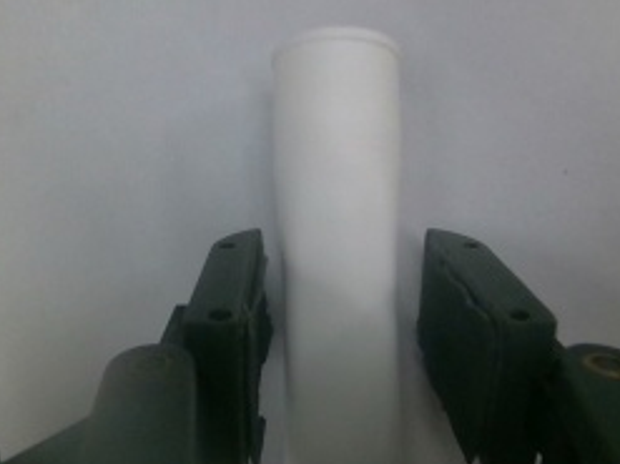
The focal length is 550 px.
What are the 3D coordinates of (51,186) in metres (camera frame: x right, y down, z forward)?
(-0.055, -0.010, 0.115)

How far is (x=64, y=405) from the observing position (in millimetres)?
109

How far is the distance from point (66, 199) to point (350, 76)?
6.5 cm

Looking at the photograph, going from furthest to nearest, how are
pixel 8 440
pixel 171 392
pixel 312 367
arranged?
pixel 8 440, pixel 312 367, pixel 171 392

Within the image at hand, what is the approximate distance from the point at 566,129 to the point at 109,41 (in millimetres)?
101

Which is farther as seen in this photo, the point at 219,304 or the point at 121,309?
the point at 121,309

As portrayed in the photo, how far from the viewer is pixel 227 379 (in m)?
0.07

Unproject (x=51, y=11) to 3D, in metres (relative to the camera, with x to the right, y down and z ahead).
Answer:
(-0.058, -0.050, 0.121)

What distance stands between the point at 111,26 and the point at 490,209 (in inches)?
3.61

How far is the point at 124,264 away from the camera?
0.370 ft

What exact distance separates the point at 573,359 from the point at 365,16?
85mm

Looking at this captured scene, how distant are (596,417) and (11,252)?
110 mm

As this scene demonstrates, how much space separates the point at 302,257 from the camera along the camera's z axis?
92 millimetres

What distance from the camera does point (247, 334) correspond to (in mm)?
70

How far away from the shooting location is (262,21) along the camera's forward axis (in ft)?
0.40

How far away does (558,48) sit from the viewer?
119 millimetres

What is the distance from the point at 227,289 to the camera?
0.248 ft

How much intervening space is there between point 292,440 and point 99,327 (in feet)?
0.17

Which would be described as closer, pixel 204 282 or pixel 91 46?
pixel 204 282

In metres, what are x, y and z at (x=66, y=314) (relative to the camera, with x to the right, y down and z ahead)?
(-0.051, 0.017, 0.111)

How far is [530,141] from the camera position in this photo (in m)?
0.12

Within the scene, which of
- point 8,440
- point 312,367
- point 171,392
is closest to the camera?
point 171,392

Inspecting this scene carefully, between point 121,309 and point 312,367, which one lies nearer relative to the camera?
point 312,367
